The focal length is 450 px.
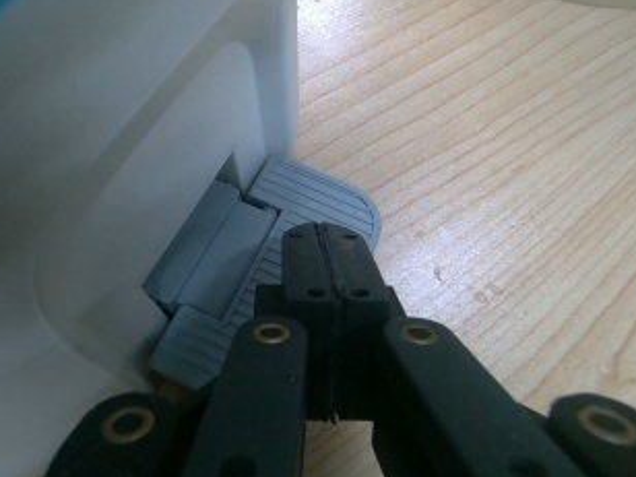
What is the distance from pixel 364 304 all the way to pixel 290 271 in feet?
0.051

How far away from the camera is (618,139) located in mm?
157

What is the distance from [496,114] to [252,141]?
0.091 meters

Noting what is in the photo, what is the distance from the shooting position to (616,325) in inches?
4.95

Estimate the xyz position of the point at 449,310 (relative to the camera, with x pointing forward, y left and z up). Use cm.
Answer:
(12.8, -3.6, -2.0)

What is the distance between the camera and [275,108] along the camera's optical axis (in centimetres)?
12.2

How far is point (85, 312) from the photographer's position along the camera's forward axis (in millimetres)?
73

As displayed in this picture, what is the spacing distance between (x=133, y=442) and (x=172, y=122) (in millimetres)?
53

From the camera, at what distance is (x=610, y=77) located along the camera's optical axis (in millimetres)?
171

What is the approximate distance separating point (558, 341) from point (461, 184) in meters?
0.053

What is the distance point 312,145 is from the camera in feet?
0.515

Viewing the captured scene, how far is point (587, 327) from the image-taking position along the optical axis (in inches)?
4.94

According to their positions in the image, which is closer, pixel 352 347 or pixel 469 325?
pixel 352 347

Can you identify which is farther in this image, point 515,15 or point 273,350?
point 515,15

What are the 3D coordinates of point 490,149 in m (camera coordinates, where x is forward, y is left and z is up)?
(0.155, -0.057, 0.030)

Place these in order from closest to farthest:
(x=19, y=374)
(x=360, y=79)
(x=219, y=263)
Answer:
(x=19, y=374)
(x=219, y=263)
(x=360, y=79)

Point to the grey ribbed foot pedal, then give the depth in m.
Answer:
(310,201), 0.129 m

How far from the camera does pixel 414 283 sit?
0.131 m
